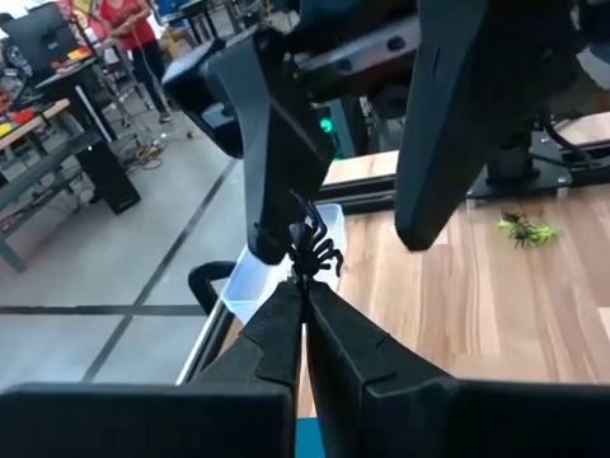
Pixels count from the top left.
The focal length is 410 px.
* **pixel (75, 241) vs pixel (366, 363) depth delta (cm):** 307
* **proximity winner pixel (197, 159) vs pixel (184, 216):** pixel (184, 216)
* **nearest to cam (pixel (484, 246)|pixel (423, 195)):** pixel (423, 195)
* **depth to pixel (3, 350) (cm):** 223
